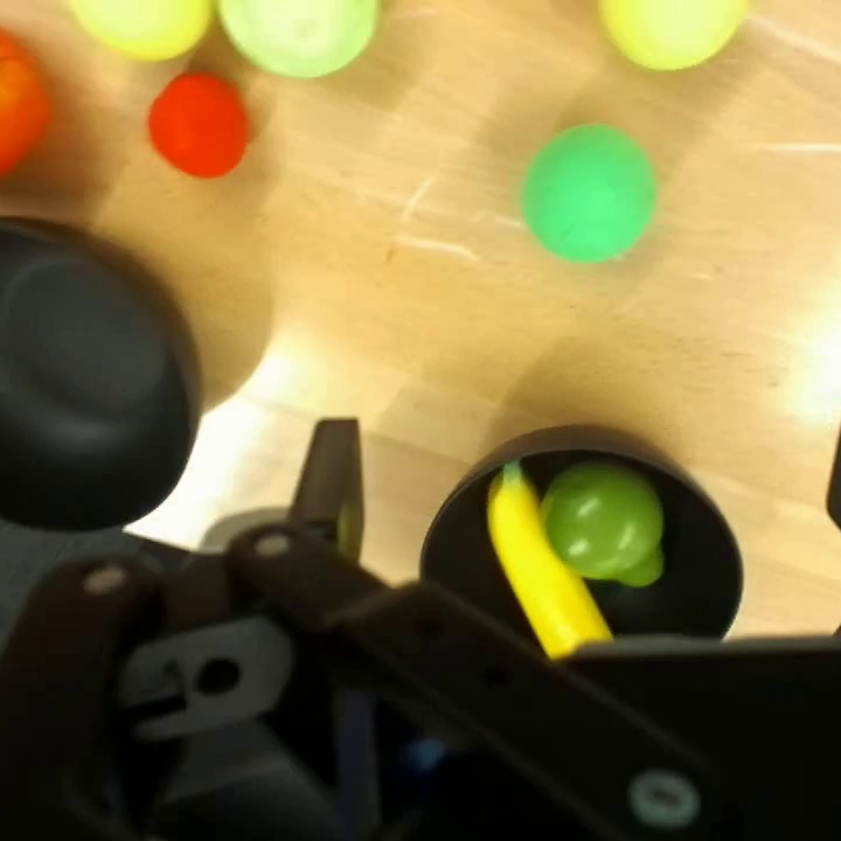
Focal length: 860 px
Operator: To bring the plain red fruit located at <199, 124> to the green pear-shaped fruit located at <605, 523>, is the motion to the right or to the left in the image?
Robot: right
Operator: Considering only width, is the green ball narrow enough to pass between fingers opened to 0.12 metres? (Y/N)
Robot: Y
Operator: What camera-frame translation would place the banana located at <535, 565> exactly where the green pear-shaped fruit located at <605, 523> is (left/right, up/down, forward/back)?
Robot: 0.036 metres to the right, 0.024 metres up and 0.012 metres back
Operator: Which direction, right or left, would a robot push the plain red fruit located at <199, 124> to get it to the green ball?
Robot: right
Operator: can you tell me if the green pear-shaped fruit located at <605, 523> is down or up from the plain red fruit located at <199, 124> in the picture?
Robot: down
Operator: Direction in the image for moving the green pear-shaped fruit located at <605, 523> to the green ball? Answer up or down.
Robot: up
